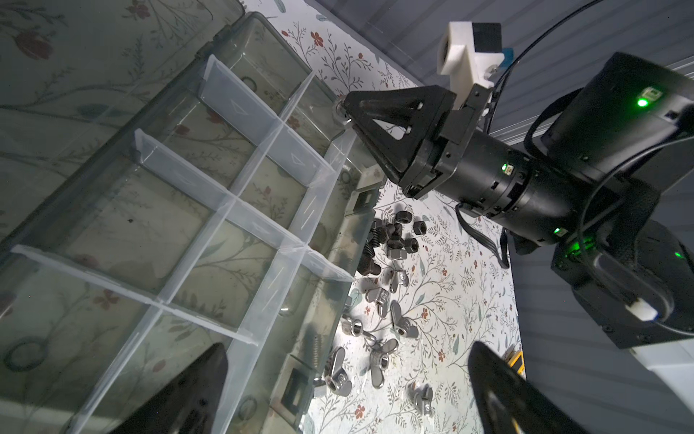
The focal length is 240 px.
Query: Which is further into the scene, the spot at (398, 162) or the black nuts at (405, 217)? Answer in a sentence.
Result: I'd go with the black nuts at (405, 217).
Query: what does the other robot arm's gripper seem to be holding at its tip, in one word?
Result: washer
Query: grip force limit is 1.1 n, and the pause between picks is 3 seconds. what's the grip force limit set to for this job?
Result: the grip force limit is 1.1 n.
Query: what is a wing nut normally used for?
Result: it's threaded onto a bolt and tightened by hand, without tools.
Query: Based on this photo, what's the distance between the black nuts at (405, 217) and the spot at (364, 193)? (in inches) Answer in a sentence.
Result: That's roughly 3.6 in.
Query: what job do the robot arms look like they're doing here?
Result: they seem to be sorting small bits of hardware into a box with compartments.
